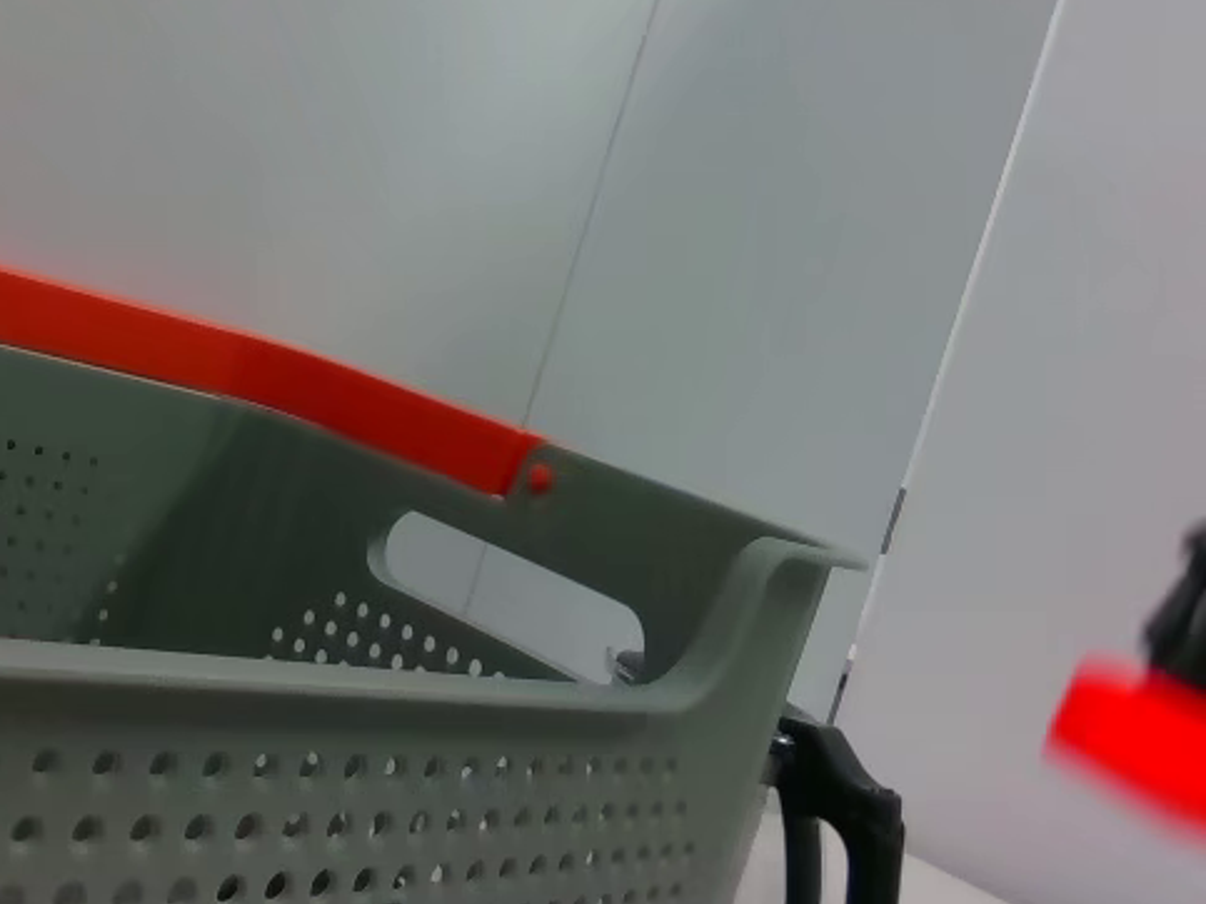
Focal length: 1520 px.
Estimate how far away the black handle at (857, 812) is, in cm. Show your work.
Real size ~ 4.1 cm
Opposite edges: (782, 812), (900, 812)
Apparent size = 900 - 782 = 118 px
Distance = focal length * real size / apparent size = 1520 * 4.1 / 118 = 52.8 cm
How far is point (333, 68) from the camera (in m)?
0.554
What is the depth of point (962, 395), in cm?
92.9
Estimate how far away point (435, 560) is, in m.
0.685
